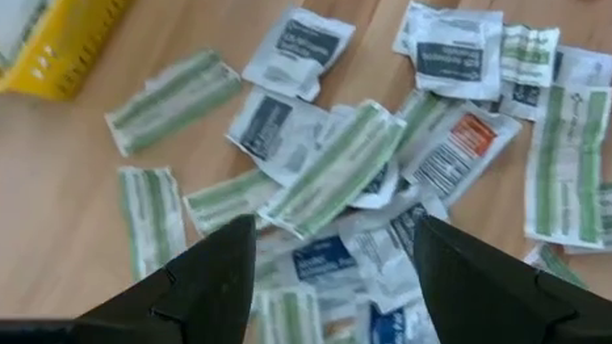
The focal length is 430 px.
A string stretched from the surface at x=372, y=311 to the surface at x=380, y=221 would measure 0.046 m.
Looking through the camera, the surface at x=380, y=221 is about 0.224 m away.
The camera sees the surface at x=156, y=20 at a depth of 0.273 m.
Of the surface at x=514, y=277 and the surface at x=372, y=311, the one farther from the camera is the surface at x=372, y=311.
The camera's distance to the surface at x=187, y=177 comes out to 0.248 m.
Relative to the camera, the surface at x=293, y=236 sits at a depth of 0.230 m.
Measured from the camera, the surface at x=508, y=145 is 0.230 m away.
